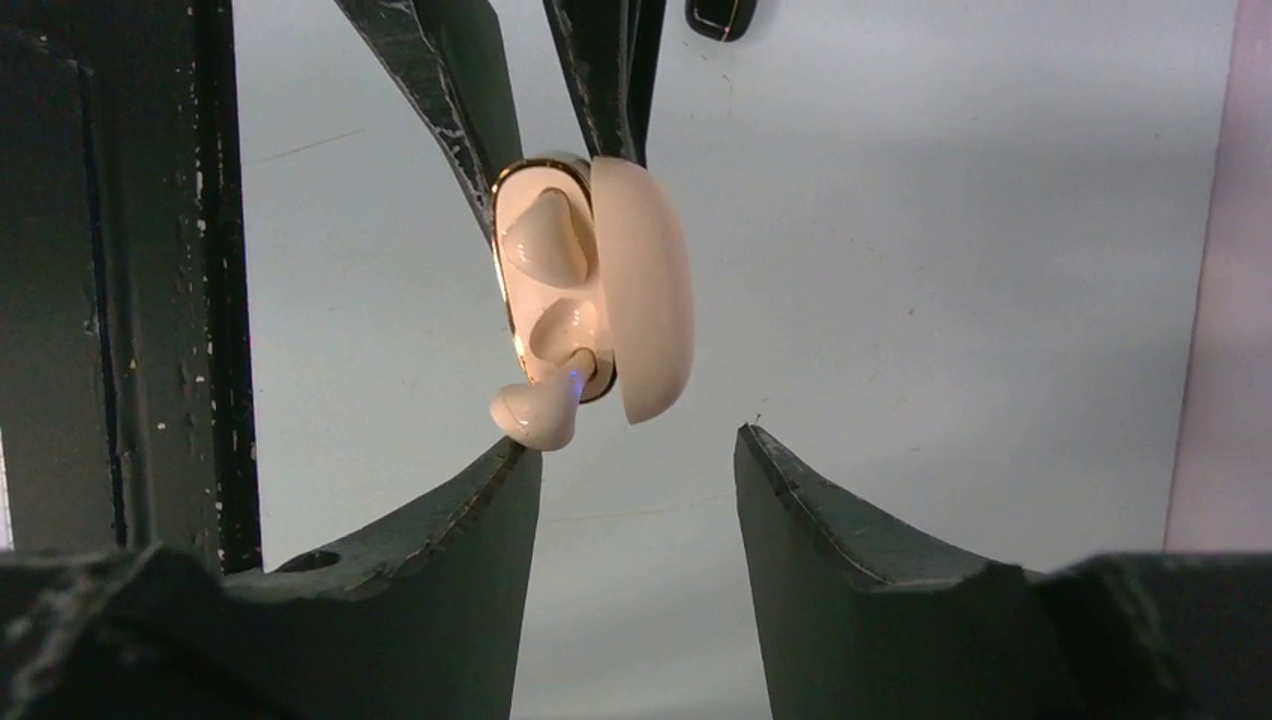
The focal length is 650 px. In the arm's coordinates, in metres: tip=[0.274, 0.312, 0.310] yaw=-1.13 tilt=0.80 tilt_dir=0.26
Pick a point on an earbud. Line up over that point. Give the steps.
Earbud: pixel (531, 408)
Spot straight below the gripper: (562, 342)
Offset right in the picture ~ -0.024 m
Offset up in the picture ~ 0.012 m, ignoring height (the point only appears below the landing spot because of the viewpoint)
Picture right, in the arm's axes = (cos(yaw), sin(yaw)) = (cos(-1.13), sin(-1.13)) = (0.427, -0.904)
Picture up, in the arm's axes = (-sin(yaw), cos(yaw)) = (0.904, 0.427)
Move = offset right * picture right + offset up * picture up = -0.024 * (0.427, -0.904) + 0.012 * (0.904, 0.427) = (0.001, 0.027) m
Goal = tip + move = (0.274, 0.312) + (0.001, 0.027) = (0.275, 0.339) m
Distance to move = sqrt(0.001**2 + 0.027**2) = 0.027 m
Lined up already (within 0.02 m)? 0.027 >= 0.02, so no
